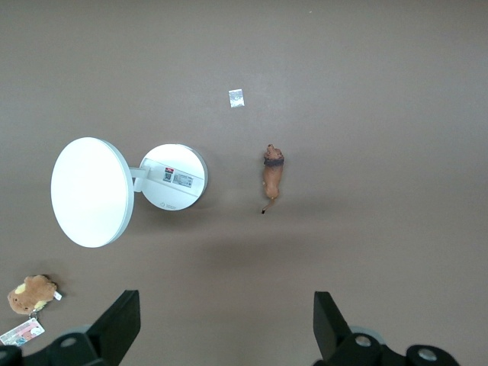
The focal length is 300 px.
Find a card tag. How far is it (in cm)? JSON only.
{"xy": [29, 329], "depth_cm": 58.4}
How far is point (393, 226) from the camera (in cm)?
55.6
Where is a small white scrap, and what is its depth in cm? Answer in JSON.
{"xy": [236, 97], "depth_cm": 52.7}
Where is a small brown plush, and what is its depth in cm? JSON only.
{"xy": [31, 296], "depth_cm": 54.4}
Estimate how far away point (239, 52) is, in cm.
51.6
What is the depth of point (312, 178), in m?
0.546
